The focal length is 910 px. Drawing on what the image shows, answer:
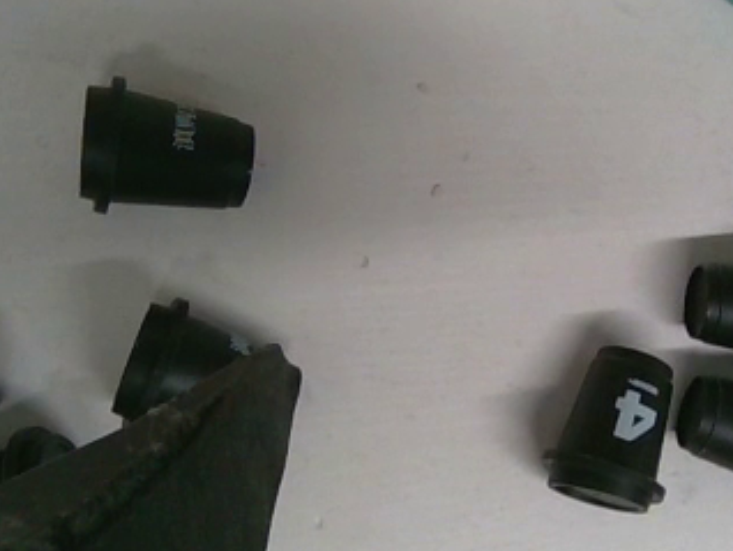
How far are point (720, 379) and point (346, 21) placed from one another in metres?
0.16

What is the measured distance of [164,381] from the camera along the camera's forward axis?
234 mm

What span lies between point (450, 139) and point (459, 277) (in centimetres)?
4.3

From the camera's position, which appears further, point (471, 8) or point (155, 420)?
point (471, 8)

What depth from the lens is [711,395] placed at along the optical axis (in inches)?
10.57

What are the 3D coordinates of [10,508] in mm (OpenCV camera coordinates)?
(-32, 21, 86)

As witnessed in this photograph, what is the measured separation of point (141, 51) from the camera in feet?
0.88

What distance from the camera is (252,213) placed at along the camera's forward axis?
27.1cm

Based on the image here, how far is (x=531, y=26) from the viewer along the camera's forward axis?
286mm

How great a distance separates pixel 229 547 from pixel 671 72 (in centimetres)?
23.6

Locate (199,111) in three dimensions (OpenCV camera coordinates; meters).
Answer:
(-0.045, -0.044, 0.249)

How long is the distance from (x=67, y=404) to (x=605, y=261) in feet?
0.54

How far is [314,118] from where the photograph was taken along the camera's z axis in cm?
27.5

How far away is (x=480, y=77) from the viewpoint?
0.28 metres

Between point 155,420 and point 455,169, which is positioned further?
point 455,169

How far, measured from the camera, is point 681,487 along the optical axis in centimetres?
28.5
